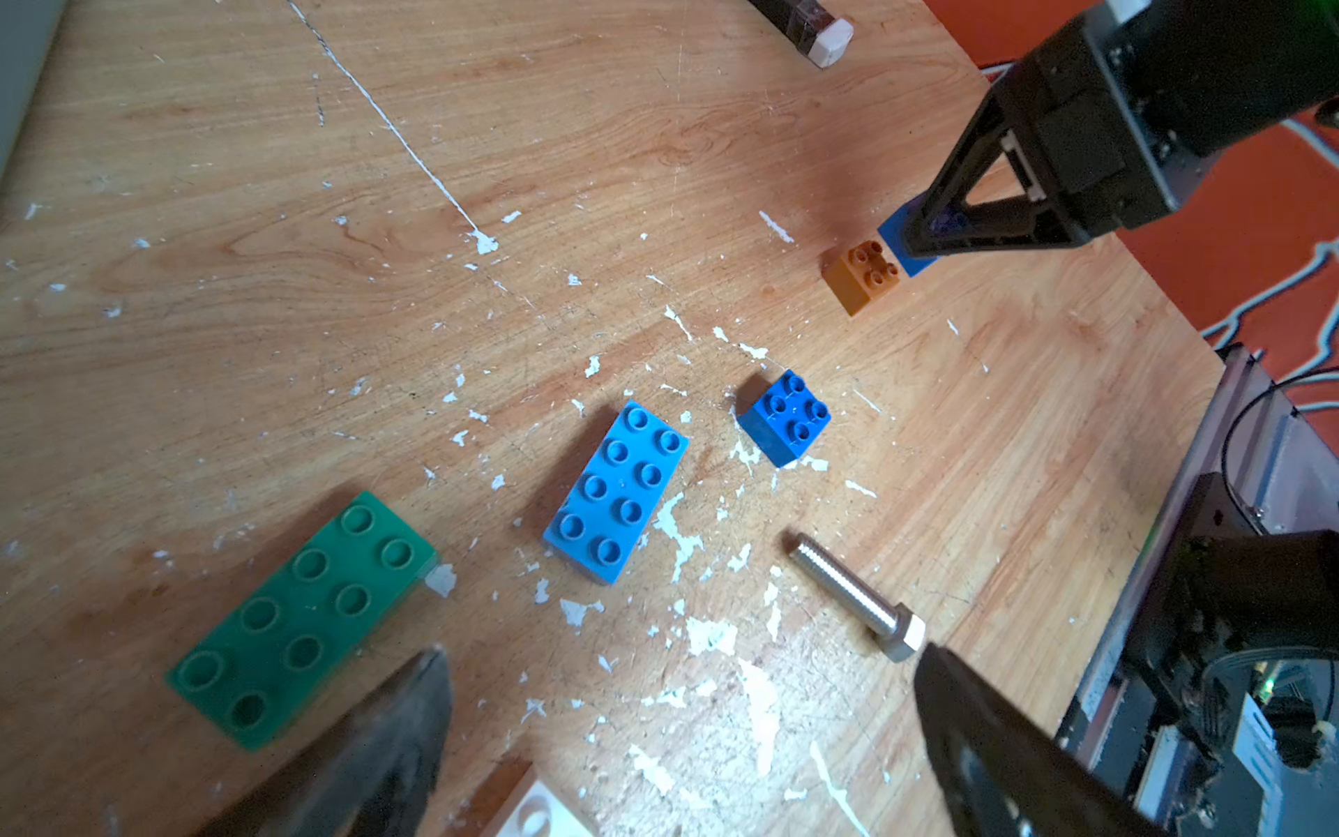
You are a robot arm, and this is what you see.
Input: Check whether the green brick measures more than 1.8cm from side to side.
Output: Yes.
Input: What's the distance to the green brick from the camera position?
Output: 14.2cm.
